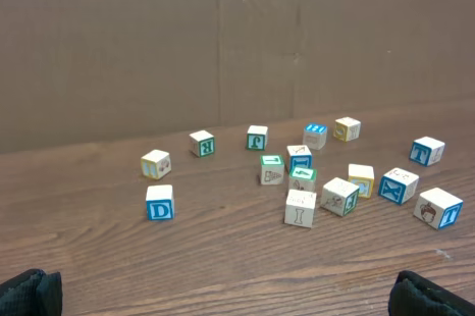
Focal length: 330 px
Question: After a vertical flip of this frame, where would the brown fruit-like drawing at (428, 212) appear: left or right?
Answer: Right.

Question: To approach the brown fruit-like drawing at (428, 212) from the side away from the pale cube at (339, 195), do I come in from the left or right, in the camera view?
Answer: Right.

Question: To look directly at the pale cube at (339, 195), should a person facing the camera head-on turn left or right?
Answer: Left.

